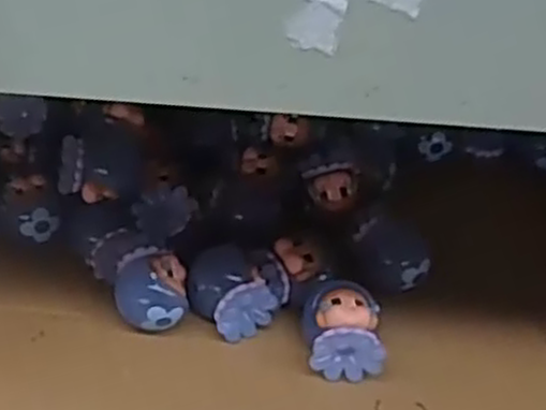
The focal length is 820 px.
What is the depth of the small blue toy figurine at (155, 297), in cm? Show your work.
Endpoints: (150, 249), (150, 333)
Physical size ≈ 4.7 cm
Apparent size = 333 - 249 = 84 px
Distance from the camera = focal length · physical size / apparent size = 820 · 4.7 / 84 = 45.9 cm
